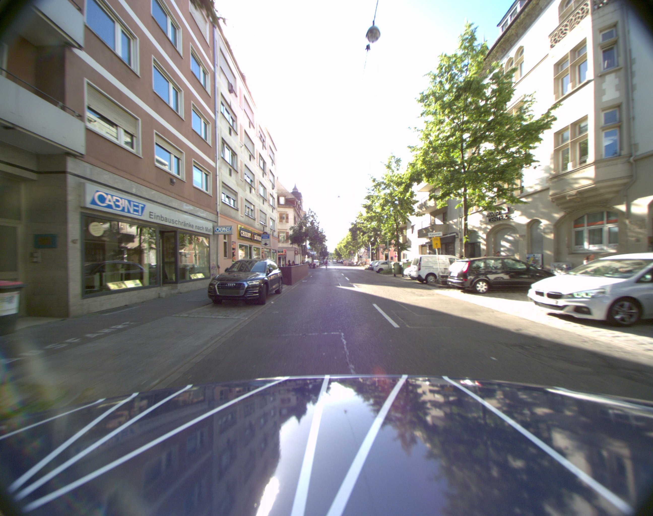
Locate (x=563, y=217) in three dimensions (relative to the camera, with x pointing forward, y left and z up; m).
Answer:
(12.17, -12.50, 2.30)

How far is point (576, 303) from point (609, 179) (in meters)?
8.96

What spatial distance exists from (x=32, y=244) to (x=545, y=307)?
13.1 m

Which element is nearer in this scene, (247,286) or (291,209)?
(247,286)

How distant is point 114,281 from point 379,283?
14433 millimetres

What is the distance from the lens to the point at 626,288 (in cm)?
499

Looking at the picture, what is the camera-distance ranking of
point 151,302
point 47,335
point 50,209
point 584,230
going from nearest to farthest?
point 47,335 < point 50,209 < point 151,302 < point 584,230

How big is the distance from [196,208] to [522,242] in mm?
19455

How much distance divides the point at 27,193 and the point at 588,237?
21335 mm

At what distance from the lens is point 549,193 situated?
12972mm

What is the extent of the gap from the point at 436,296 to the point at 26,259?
13.4 metres

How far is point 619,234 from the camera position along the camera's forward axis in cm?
999

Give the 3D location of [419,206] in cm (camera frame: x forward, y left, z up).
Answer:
(2772, -1114, 651)

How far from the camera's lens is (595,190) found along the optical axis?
10141 mm

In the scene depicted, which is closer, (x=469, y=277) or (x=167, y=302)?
(x=167, y=302)

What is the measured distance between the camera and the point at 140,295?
26.5 ft

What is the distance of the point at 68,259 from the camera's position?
5.86 metres

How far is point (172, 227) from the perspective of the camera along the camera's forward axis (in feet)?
31.4

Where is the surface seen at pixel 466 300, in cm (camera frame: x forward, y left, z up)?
(927, -563, -161)

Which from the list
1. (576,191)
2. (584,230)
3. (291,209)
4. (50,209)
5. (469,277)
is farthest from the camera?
(291,209)

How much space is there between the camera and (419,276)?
14.0 m

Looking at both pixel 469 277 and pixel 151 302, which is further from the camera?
pixel 469 277

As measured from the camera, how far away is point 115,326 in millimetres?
5785
